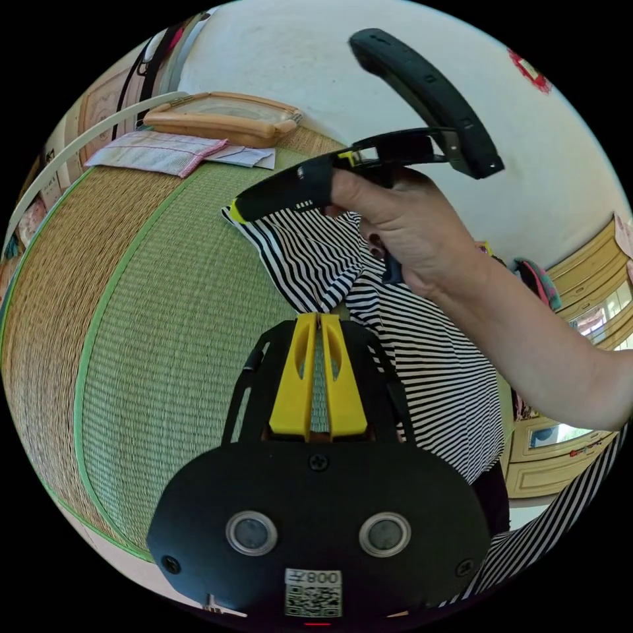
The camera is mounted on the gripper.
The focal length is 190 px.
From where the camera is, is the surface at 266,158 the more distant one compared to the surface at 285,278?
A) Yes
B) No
A
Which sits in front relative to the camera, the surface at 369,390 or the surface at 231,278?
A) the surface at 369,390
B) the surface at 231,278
A
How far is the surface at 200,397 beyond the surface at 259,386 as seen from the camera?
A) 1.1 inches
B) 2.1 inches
B
